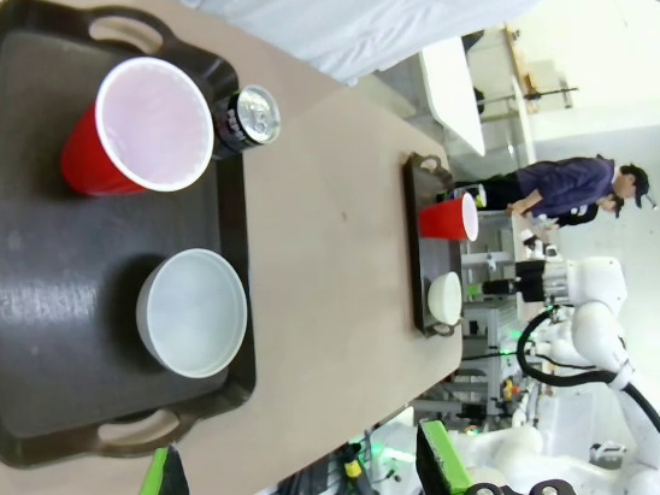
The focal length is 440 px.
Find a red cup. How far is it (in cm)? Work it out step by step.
Position in the image: (451, 219)
Edges: (448, 201), (448, 239)
Size in pixels = 239 - 201 = 38 px
Actual size ≈ 8.1 cm
Depth = focal length × actual size / size in pixels = 440 × 8.1 / 38 = 93.8 cm
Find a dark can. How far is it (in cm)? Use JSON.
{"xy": [247, 117], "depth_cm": 45.1}
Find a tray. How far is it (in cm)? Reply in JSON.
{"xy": [62, 259], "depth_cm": 34.6}
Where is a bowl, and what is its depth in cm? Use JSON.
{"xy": [190, 307], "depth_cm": 43.2}
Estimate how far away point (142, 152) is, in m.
0.36
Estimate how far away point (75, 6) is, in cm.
34.1
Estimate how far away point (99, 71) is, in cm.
37.0
